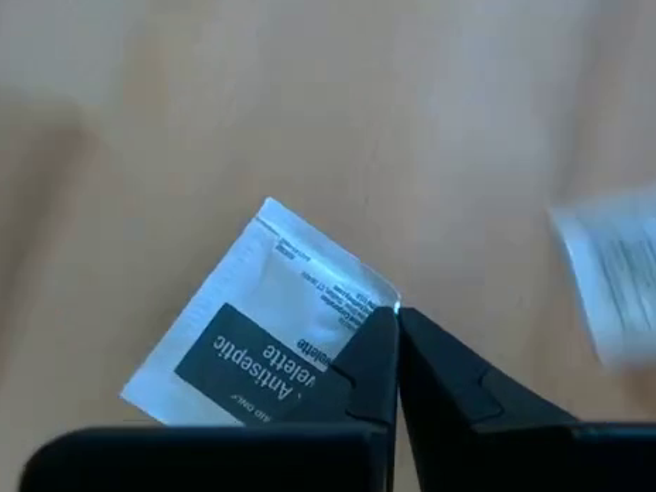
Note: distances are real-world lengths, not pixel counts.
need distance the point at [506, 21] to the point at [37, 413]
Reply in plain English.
The point at [506, 21] and the point at [37, 413] sit about 15.3 cm from each other.
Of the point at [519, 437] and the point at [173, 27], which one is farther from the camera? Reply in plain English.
In this photo, of the point at [173, 27] and the point at [519, 437], the more distant one is the point at [173, 27].
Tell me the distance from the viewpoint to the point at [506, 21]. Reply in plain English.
Along the camera's viewing axis, the point at [506, 21] is 11.7 cm out.
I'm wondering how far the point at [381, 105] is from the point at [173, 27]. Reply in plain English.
From the point at [173, 27] to the point at [381, 105] it is 5.9 cm.
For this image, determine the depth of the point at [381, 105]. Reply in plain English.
The point at [381, 105] has a depth from the camera of 11.7 cm.
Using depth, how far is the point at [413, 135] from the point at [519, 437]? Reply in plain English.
The vector from the point at [413, 135] to the point at [519, 437] has a length of 8.6 cm.
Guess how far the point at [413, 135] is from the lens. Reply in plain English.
The point at [413, 135] appears at a camera distance of 11.5 cm.
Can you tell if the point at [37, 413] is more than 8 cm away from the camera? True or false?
true
